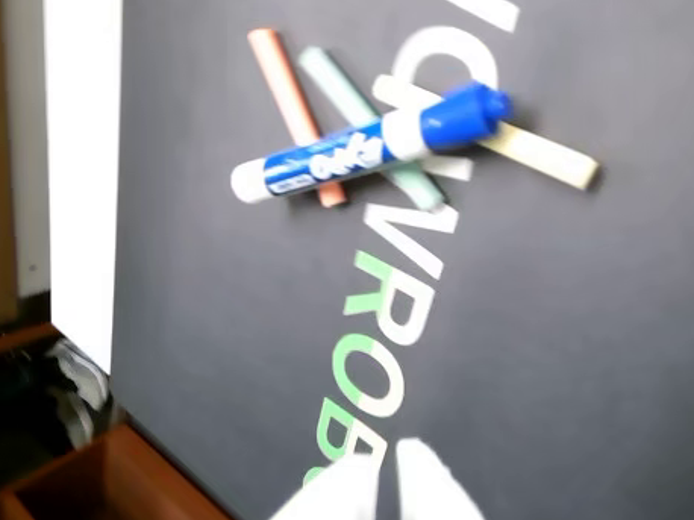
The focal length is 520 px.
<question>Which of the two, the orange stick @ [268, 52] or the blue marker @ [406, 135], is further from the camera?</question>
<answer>the orange stick</answer>
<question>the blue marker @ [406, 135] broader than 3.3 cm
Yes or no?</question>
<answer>no</answer>
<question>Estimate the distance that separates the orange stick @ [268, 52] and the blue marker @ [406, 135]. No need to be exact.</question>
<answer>around 9 cm</answer>
